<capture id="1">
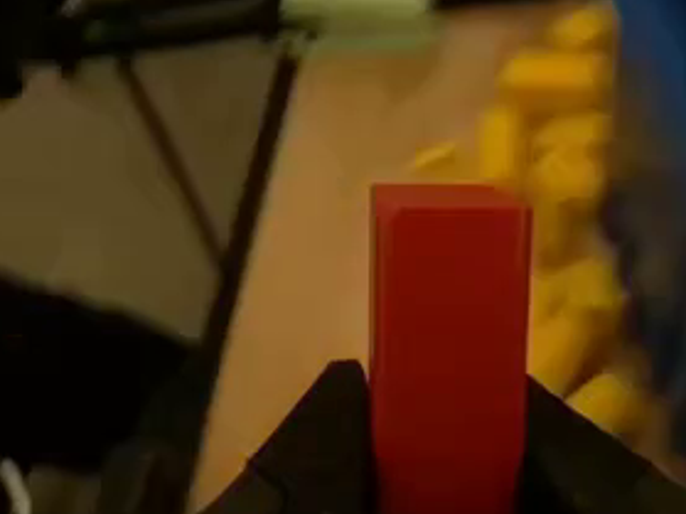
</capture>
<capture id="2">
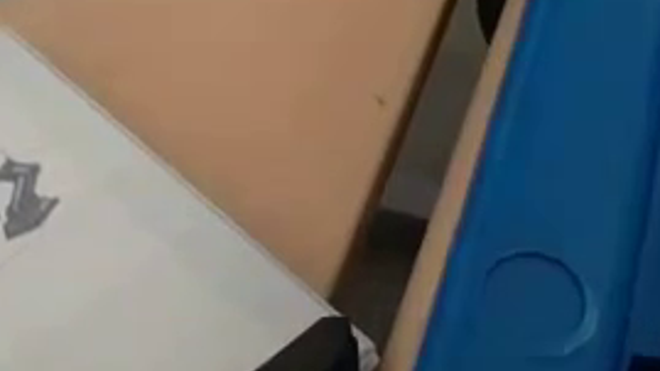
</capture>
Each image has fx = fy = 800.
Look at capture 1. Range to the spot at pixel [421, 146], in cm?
58.3 centimeters
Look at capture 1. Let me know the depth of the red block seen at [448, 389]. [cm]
8.3 centimeters
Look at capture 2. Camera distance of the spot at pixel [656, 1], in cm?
10.8 centimeters
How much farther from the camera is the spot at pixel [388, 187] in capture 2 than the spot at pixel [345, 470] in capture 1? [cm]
32.8 centimeters
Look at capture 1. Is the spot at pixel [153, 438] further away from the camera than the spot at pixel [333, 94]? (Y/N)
N
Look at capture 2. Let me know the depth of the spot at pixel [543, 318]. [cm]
8.5 centimeters
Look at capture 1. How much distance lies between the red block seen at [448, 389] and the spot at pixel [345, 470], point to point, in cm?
1.5 centimeters
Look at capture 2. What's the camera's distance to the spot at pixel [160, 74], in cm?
46.1 centimeters
